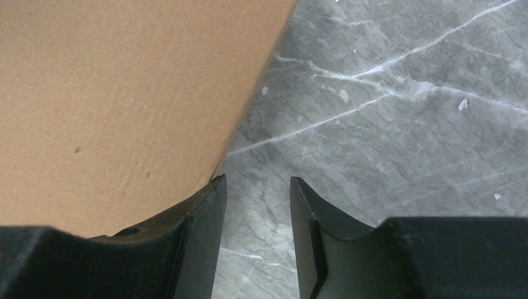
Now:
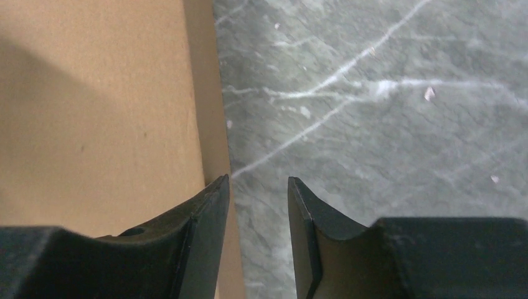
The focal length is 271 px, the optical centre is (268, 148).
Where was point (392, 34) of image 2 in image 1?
[446, 38]
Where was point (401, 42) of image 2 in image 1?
[452, 47]
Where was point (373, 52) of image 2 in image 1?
[423, 51]
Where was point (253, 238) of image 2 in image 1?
[262, 211]
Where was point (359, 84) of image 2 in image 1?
[402, 80]
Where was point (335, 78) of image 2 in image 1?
[381, 68]
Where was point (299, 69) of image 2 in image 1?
[349, 50]
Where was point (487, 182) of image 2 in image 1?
[490, 198]
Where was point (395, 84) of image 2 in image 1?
[435, 88]
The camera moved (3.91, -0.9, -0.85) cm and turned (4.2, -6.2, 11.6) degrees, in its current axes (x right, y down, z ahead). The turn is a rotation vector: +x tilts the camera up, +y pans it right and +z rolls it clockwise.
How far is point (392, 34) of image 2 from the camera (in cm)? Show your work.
Match in image 1: (446, 38)
Lens distortion: small
With the camera's turn undone = (446, 38) rotated by (-4.2, 6.2, -11.6) degrees = (458, 16)
Parallax in x = 458 - 392 = 66 px
Pixels from centre = 458 - 268 = 190 px
Depth = (focal length · move right - pixels from centre · move ahead) / parallax = (271 · 3.91 - 190 · (-0.85)) / 66 = (1059.61 - (-161.5)) / 66 = 1221.11 / 66 = 18.5 cm
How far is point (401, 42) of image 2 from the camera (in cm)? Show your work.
Match in image 1: (452, 47)
Lens distortion: small
With the camera's turn undone = (452, 47) rotated by (-4.2, 6.2, -11.6) degrees = (467, 23)
Parallax in x = 467 - 401 = 66 px
Pixels from centre = 467 - 268 = 199 px
Depth = (focal length · move right - pixels from centre · move ahead) / parallax = (271 · 3.91 - 199 · (-0.85)) / 66 = (1059.61 - (-169.15)) / 66 = 1228.76 / 66 = 18.6 cm
